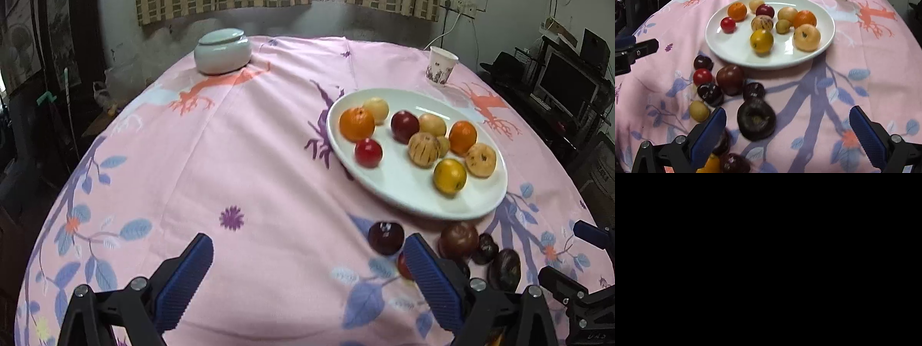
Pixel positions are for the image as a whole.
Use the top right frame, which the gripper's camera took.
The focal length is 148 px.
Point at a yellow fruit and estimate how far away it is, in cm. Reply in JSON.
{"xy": [761, 40], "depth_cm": 21.9}
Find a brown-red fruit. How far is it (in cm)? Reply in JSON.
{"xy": [730, 79], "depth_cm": 17.8}
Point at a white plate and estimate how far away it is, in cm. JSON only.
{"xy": [733, 52], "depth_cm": 24.4}
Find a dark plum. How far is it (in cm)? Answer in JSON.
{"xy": [756, 120], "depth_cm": 15.2}
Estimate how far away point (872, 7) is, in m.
0.40
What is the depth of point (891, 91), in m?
0.20
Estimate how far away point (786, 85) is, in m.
0.21
